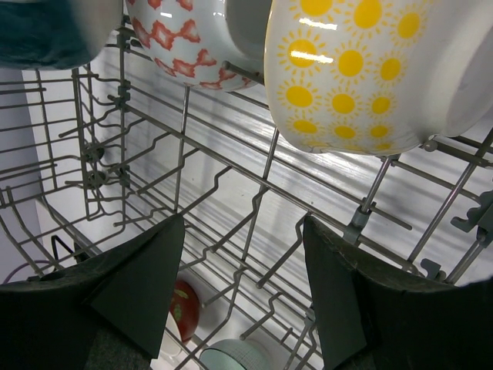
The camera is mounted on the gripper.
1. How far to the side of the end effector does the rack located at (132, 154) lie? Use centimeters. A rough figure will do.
17 centimeters to the left
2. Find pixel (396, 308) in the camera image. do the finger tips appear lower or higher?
higher
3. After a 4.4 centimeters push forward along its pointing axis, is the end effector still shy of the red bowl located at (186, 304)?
yes
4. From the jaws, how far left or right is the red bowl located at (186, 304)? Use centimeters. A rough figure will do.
9 centimeters to the left
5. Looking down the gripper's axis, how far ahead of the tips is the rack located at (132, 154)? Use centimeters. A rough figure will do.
~22 centimeters
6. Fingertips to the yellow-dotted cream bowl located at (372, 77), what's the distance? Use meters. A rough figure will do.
~0.09 meters
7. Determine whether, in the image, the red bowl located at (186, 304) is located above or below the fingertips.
below
